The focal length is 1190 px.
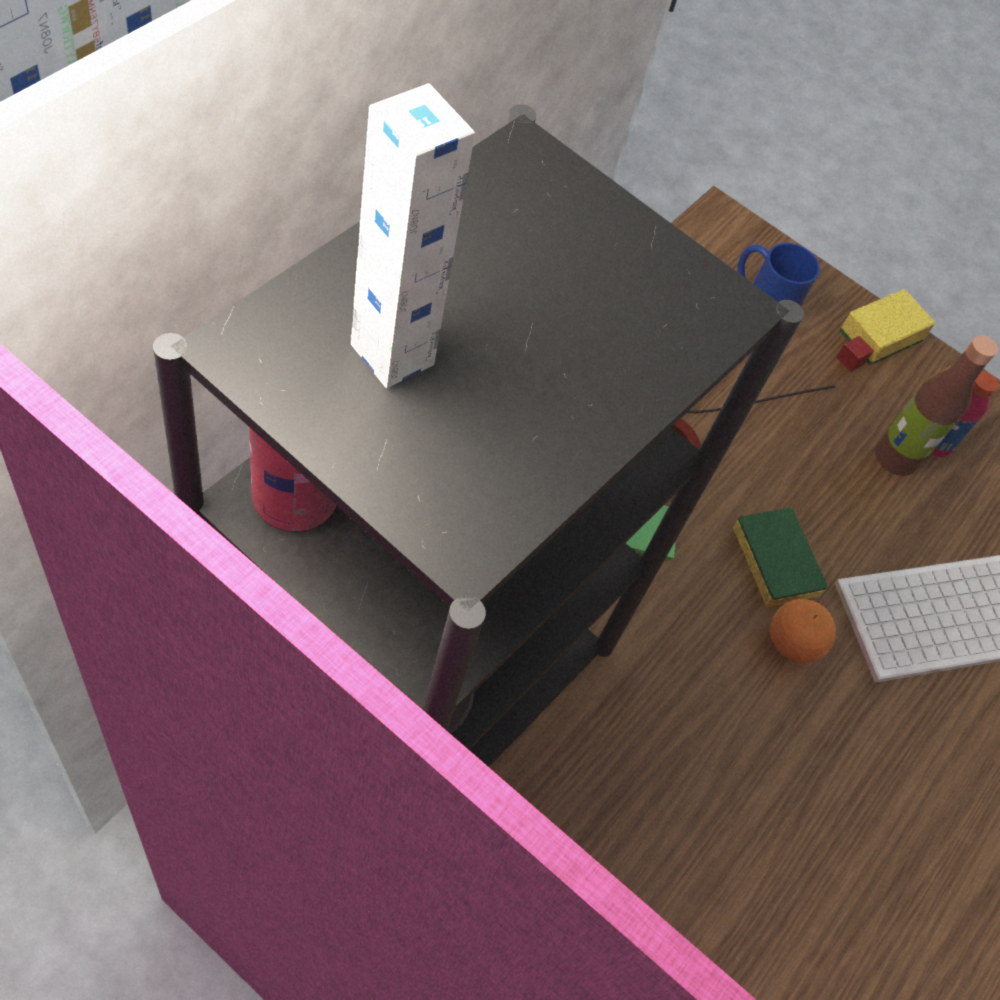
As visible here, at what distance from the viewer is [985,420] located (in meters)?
1.61

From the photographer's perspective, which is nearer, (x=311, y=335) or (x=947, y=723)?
(x=311, y=335)

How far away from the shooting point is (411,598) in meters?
0.90

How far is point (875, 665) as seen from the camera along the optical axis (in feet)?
4.50

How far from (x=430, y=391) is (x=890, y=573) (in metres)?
0.86

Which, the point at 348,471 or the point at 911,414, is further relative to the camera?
the point at 911,414

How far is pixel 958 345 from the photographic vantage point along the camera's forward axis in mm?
2799

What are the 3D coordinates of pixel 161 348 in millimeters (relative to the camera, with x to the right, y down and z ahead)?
(-213, -95, 751)

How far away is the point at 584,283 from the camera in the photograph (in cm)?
83.5

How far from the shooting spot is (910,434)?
1.48 m

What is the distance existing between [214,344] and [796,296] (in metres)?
0.99

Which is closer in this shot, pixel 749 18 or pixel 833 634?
pixel 833 634

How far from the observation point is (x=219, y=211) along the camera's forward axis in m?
1.11

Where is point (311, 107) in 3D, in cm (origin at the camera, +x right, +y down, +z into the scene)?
(-17.7, -36.8, 112.1)

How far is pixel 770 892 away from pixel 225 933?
795 millimetres

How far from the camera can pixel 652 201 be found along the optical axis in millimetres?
2891

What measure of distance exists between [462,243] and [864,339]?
94.0 cm
